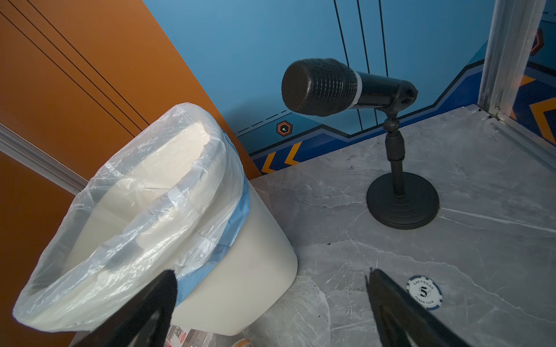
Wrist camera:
What's the depth to the spot at pixel (97, 151) (centimeters)?
Answer: About 61.6 centimeters from the camera.
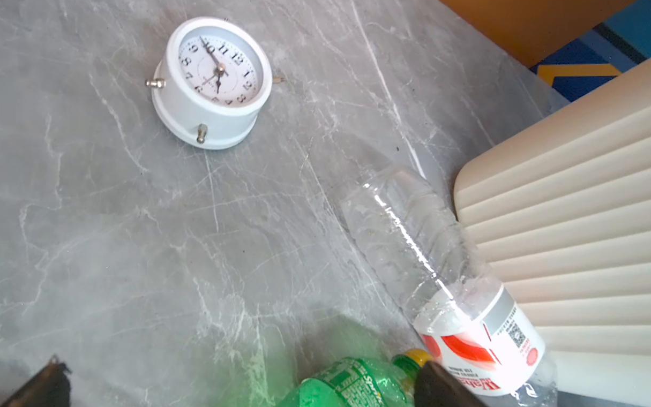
What's the depth to the spot at pixel (336, 255) (centimeters)?
Answer: About 30.6 centimeters from the camera.
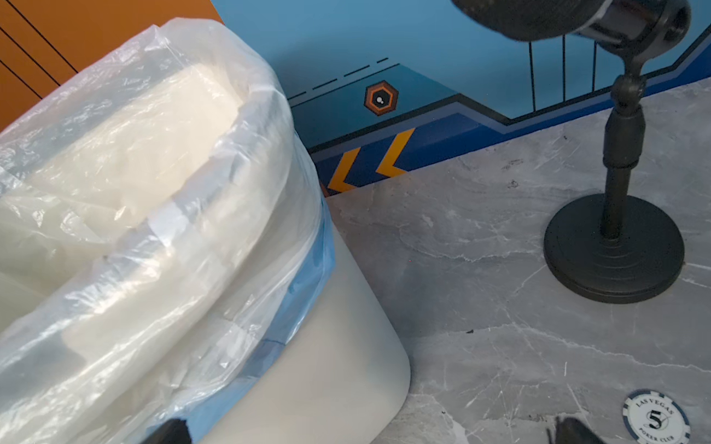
What's the depth to the spot at pixel (185, 372) (centimeters)?
Answer: About 15.3 centimeters from the camera.
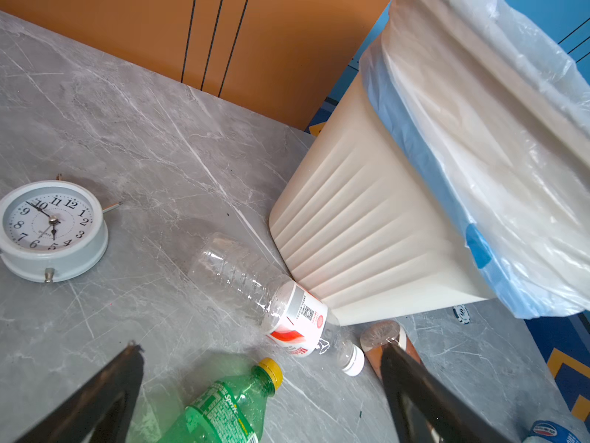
What's the depth to the spot at pixel (167, 427) (centimeters)?
Answer: About 21.9 centimeters from the camera.
